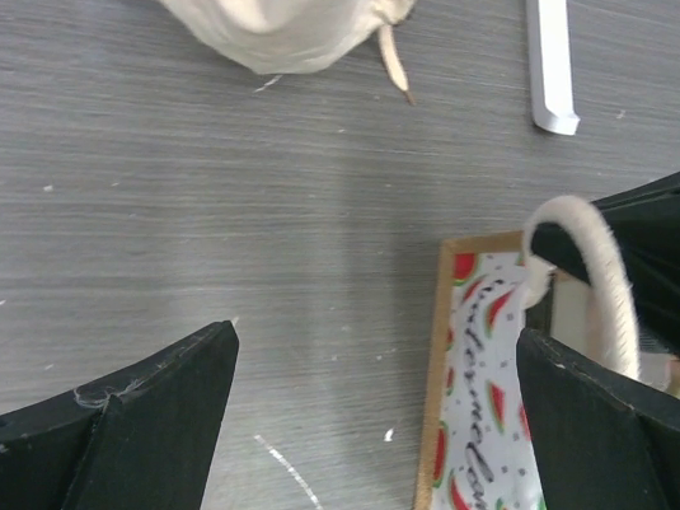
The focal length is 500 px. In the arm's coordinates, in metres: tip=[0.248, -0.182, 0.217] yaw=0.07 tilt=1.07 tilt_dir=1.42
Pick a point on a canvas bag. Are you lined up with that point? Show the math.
Canvas bag: at (479, 504)
Spot straight below the gripper: (263, 345)
Offset right in the image: about 0.121 m
Offset up in the image: about -0.095 m
Image right, in the arm's axes = (cos(yaw), sin(yaw)) = (cos(0.07), sin(0.07)) = (0.998, 0.070)
Image up, in the arm's axes = (-sin(yaw), cos(yaw)) = (-0.070, 0.998)
Move = offset right * image right + offset up * image up = 0.121 * (0.998, 0.070) + (-0.095) * (-0.070, 0.998) = (0.127, -0.086) m
Target = tip + move = (0.248, -0.182) + (0.127, -0.086) = (0.375, -0.268) m
Distance to move = sqrt(0.127^2 + (-0.086)^2) = 0.153 m
Lined up (within 0.02 m)? 0.153 >= 0.02, so no
